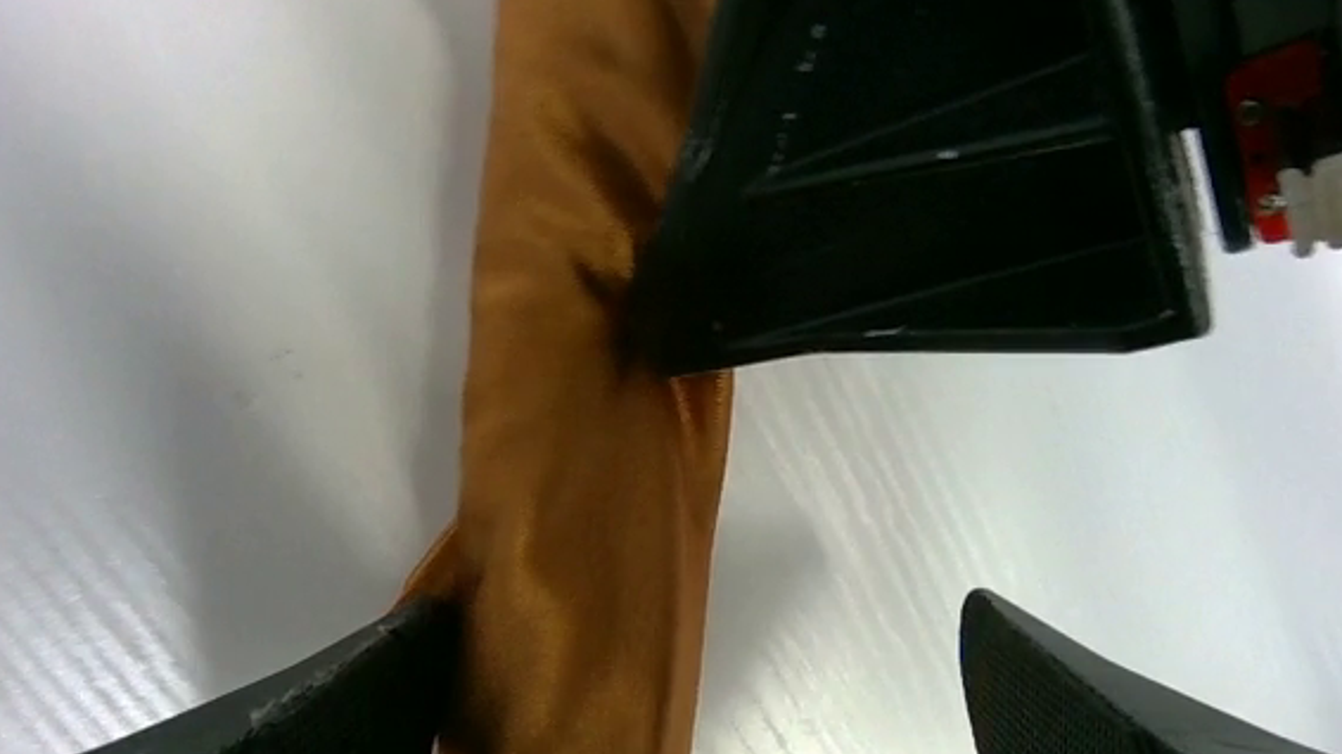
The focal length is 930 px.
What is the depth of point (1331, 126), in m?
0.081
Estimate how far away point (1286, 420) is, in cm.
21.1
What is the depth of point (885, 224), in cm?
10.4
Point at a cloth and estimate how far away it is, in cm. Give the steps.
Position in the image: (577, 548)
Edge pixels: (460, 480), (717, 509)
Apparent span = √((717 - 460)² + (509 - 480)²) = 259 px
Physical span ≈ 4.1 cm
Depth = focal length · physical span / apparent span = 930 · 4.1 / 259 = 14.7 cm
